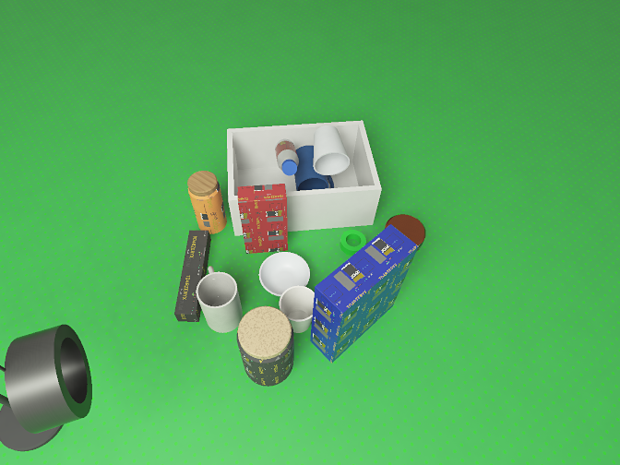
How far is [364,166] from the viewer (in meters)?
0.955

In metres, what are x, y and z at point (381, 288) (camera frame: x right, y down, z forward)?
(0.111, 0.087, 0.694)

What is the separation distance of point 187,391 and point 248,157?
524 millimetres

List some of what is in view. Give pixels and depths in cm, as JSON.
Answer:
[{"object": "mug", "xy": [218, 295], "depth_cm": 84.0}, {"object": "box", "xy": [360, 292], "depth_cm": 64.1}, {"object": "jar", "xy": [207, 201], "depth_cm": 85.4}]

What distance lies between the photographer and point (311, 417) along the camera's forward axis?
0.745 meters

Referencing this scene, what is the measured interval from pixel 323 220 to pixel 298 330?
246 mm

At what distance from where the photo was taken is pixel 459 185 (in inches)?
41.29

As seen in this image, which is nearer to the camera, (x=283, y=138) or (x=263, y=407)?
(x=263, y=407)

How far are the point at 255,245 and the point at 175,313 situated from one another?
0.204 meters

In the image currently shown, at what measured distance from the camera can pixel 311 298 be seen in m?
0.804

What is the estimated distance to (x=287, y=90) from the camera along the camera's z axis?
122.8 cm

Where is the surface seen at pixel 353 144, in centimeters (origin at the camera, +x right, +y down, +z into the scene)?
(10.1, -20.4, 103.2)

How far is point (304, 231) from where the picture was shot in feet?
3.154

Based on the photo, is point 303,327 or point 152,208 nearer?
point 303,327

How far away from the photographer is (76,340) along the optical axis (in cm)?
53.3

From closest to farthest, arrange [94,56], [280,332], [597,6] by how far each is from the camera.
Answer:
[280,332]
[94,56]
[597,6]

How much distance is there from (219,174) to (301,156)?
21.0 cm

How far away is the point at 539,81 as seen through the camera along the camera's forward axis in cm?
128.3
